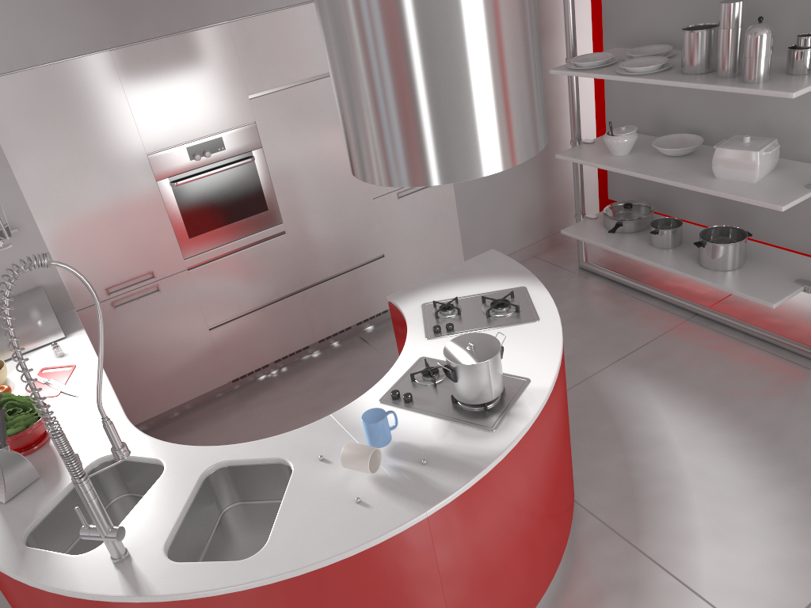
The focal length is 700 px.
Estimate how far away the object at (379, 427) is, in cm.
223.5
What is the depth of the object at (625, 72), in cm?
368.1
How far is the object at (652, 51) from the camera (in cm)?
390.2
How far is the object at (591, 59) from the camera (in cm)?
397.8
